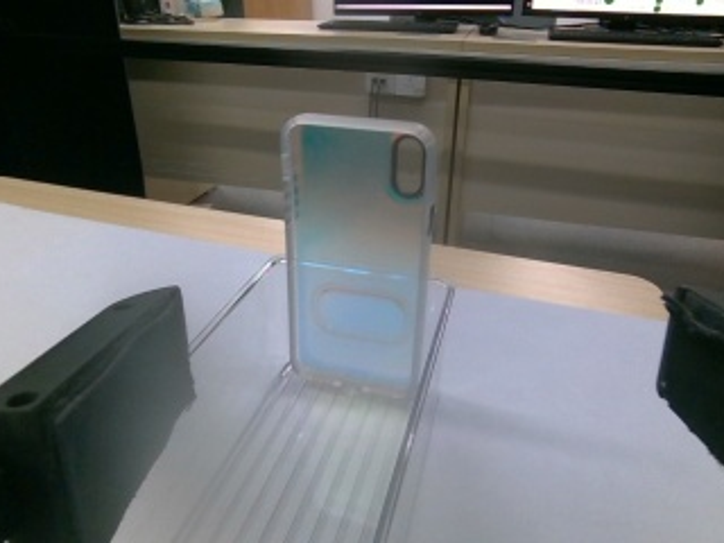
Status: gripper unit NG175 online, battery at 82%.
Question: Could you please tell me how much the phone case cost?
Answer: Sorry, the photo can't tell that.

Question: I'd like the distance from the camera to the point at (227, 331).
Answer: 0.256 metres

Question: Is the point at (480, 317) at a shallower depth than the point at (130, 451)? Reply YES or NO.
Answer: NO

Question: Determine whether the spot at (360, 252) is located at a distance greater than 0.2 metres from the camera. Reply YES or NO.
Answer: YES

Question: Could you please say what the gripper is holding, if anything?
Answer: It isn't holding anything.

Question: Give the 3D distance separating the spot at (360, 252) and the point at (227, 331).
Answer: 0.080 metres

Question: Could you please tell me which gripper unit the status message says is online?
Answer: The status message says that gripper unit NG175 is online.

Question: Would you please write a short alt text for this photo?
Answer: An iridescent phone case stands upright in a clear plastic holder on a table, between two dark gripper fingers.

